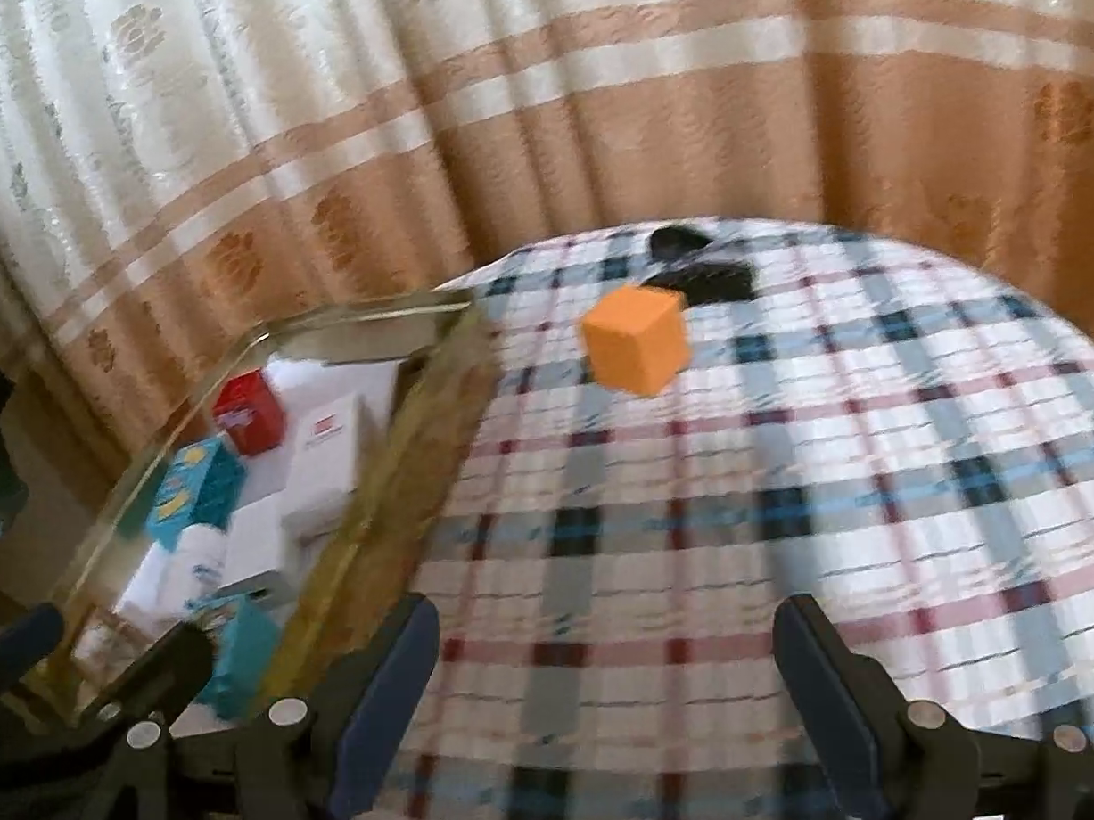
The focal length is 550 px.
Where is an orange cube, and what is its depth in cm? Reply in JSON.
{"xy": [634, 333], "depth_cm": 24.1}
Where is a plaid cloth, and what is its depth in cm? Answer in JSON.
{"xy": [609, 808], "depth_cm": 13.8}
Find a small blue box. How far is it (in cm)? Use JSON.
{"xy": [198, 490], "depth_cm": 22.9}
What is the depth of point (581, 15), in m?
0.310
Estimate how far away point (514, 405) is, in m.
0.287
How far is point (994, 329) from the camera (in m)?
0.228
